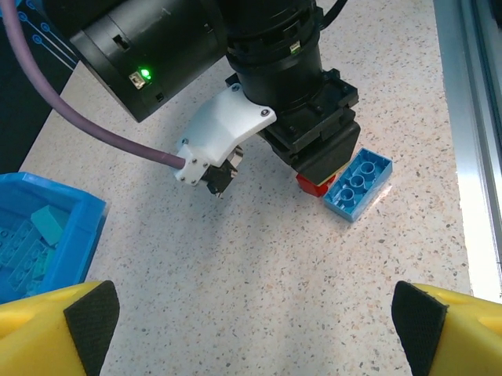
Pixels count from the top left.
Operator: Would the blue bin at column 25, row 192 have to move rightward in the picture to reach its centre?
Robot: yes
Operator: If you cut the picture in two and binned the half without the light blue lego at column 359, row 183, which half, right or left, did you bin?
Robot: left
Operator: Placing a thin print of this photo face down on a lightbox and looking down through the paper, which side would the blue bin at column 25, row 192 appear on: right or left?
Robot: right
